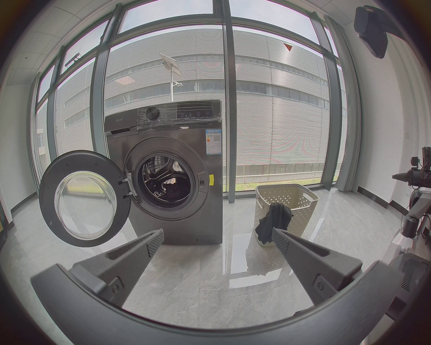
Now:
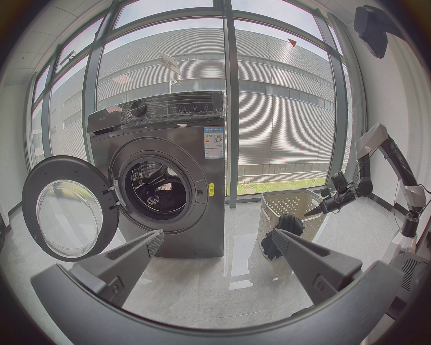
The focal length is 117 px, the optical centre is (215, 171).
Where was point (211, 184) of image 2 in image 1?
[211, 176]
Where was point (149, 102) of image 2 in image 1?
[161, 108]
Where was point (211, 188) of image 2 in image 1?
[211, 178]
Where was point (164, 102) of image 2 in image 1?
[174, 109]
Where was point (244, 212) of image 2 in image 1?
[242, 206]
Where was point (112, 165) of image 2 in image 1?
[126, 160]
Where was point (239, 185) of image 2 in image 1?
[239, 184]
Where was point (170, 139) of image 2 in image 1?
[178, 138]
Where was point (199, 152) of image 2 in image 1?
[201, 149]
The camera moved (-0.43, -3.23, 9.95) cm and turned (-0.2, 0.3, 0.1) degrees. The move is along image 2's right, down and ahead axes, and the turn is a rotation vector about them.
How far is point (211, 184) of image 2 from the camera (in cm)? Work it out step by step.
Match in image 1: (211, 176)
Lens distortion: small
Corrected for the turn = (211, 176) rotated by (0.2, -0.3, -0.1) degrees = (210, 176)
Disparity in y = 176 - 184 = -8 px, too small to triangulate
Depth by eye ≈ 45.4 cm
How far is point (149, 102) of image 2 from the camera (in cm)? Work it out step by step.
Match in image 1: (161, 108)
Lens distortion: too large to triangulate
Depth by eye ≈ 34.1 cm
